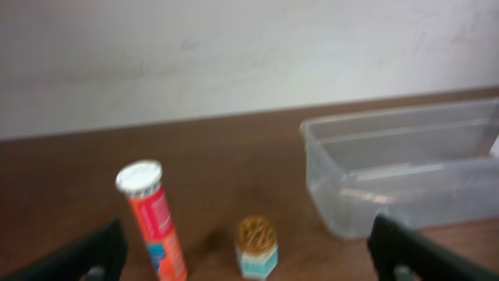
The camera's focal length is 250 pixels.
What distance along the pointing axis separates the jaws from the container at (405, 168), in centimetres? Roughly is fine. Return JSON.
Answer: {"value_cm": 14}
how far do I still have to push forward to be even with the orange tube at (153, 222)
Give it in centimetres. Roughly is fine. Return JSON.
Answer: {"value_cm": 9}
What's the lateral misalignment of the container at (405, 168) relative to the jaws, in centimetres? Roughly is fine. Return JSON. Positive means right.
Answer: {"right_cm": 16}
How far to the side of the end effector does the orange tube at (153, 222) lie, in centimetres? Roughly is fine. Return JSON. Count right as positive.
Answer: {"right_cm": -8}
